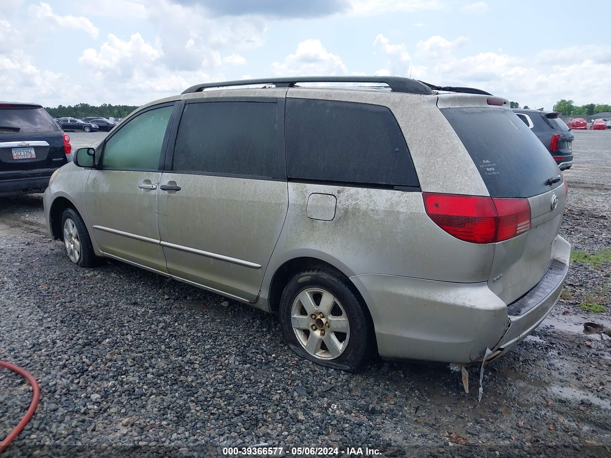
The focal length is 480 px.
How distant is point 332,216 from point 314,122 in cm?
69

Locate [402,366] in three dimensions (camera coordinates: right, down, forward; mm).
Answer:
(664, 938, 3285)

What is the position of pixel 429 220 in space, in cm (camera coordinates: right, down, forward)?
(67, -5, 262)

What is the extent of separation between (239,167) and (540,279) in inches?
86.6

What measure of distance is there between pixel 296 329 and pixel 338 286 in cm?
56

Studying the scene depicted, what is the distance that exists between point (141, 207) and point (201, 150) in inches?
32.2

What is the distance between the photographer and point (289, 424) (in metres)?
2.67

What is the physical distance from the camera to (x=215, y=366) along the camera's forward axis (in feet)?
10.7

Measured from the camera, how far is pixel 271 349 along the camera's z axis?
11.5ft

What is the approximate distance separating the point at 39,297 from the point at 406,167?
11.7 feet

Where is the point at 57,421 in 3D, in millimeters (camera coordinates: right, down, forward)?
(-1372, 1064, 2666)

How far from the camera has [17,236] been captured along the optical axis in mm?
6637

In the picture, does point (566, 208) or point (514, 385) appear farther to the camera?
point (566, 208)

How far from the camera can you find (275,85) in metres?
3.56

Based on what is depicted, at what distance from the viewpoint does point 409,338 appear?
9.12 ft

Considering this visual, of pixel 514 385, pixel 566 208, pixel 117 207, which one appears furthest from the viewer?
pixel 566 208

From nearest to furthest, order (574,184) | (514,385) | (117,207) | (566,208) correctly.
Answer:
(514,385) < (117,207) < (566,208) < (574,184)

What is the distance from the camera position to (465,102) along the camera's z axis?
2949 millimetres

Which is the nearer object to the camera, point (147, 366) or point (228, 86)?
point (147, 366)

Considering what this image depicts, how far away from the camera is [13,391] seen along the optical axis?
293 centimetres

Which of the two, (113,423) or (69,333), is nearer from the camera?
(113,423)

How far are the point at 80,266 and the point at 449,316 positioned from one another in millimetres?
4170

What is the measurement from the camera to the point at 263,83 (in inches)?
145
